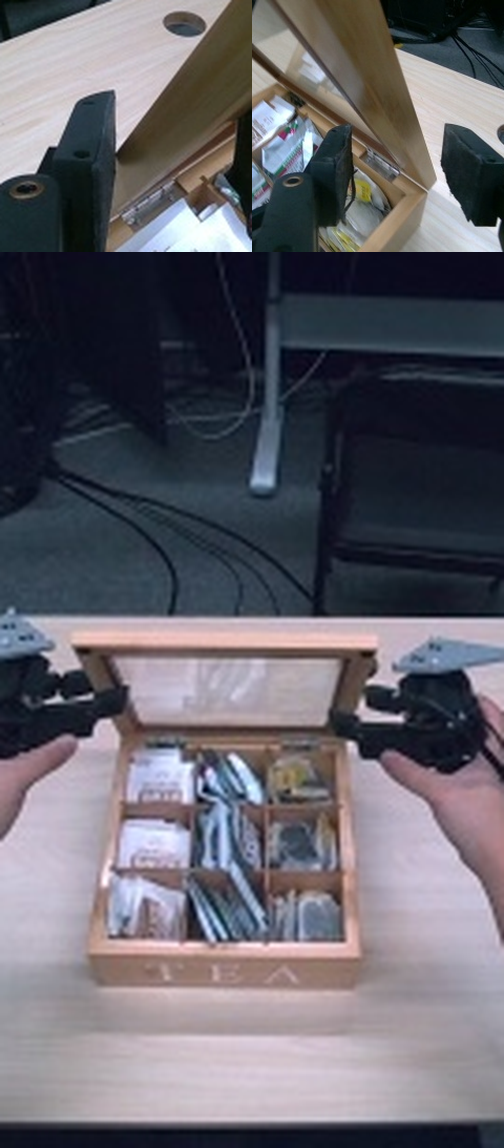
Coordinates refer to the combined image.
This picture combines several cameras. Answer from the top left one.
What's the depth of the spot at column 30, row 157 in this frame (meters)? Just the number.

0.329

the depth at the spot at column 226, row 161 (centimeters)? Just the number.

24.2

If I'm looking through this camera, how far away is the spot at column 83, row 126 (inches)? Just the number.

3.6

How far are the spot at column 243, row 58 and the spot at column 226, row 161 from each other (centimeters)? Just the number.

17.7

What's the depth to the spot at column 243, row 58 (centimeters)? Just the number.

7.2

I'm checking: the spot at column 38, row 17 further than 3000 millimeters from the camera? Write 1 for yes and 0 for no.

0

